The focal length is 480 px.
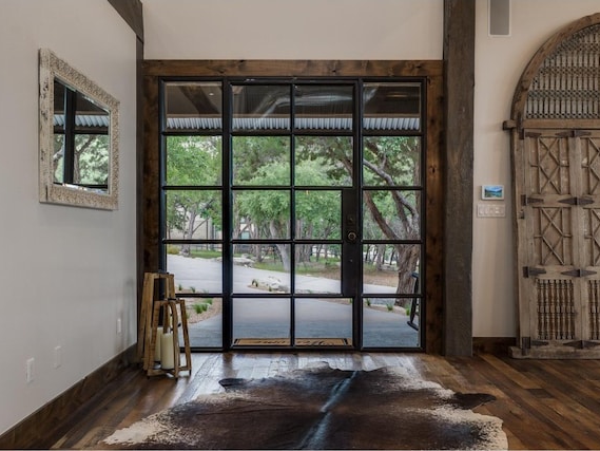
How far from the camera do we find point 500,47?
399 cm

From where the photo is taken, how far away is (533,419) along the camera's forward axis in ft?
8.54

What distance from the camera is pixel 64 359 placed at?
271 cm

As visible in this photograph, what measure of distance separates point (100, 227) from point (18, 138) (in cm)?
99

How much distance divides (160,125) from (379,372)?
2617mm

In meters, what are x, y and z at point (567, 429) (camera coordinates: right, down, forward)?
(1.39, 1.05, 2.48)

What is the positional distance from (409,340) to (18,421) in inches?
114

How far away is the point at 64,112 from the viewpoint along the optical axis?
2688mm

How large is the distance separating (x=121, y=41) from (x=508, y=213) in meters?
3.32

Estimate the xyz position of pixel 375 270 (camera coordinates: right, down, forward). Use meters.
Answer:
(0.64, 0.38, 4.08)

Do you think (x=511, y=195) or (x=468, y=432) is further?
(x=511, y=195)

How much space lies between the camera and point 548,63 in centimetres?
396

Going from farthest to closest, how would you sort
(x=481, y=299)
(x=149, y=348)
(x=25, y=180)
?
(x=481, y=299)
(x=149, y=348)
(x=25, y=180)

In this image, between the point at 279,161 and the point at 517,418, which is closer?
the point at 517,418

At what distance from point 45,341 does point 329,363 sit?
1.99 meters

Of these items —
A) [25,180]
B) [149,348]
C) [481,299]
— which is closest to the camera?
[25,180]

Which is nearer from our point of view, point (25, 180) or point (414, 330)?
point (25, 180)

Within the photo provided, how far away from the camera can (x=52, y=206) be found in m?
2.56

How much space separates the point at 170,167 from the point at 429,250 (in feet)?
7.51

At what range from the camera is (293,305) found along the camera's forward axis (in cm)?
409

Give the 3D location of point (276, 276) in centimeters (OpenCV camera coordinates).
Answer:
(-20, 43, 410)

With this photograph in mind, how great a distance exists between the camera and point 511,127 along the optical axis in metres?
3.90

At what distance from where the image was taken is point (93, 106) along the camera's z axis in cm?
305
